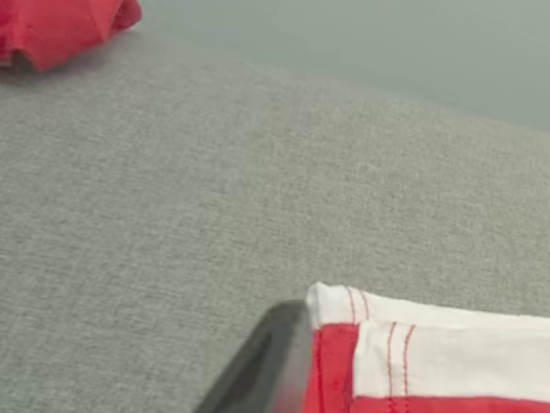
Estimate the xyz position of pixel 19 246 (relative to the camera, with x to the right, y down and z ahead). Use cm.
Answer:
(-8.3, 1.4, 25.1)

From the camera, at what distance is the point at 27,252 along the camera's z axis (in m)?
0.249

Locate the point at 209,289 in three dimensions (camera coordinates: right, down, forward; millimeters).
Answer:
(-21, 28, 243)

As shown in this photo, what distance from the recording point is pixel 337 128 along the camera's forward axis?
35.8 centimetres

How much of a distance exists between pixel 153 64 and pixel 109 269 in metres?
0.174

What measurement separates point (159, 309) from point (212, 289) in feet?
0.064

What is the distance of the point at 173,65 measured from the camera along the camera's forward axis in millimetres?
395

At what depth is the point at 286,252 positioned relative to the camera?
26.3 centimetres

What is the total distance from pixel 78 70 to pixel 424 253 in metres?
0.194

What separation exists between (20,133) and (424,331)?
188mm

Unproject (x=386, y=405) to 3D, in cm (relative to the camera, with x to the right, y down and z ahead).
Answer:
(3.1, 5.6, 19.1)

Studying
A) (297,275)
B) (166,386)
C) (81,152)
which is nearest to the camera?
(166,386)

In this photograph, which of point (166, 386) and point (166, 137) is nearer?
point (166, 386)

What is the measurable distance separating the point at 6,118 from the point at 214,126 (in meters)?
0.084

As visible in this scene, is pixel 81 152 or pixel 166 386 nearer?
pixel 166 386

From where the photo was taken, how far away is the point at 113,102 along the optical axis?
34.3 cm

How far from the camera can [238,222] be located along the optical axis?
27.5cm

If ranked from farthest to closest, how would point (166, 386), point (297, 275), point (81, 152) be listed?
point (81, 152) → point (297, 275) → point (166, 386)

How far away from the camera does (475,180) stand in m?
0.333

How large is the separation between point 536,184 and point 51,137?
223mm

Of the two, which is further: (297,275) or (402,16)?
(402,16)

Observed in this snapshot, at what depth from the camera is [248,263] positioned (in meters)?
0.255

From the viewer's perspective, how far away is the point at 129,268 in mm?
248
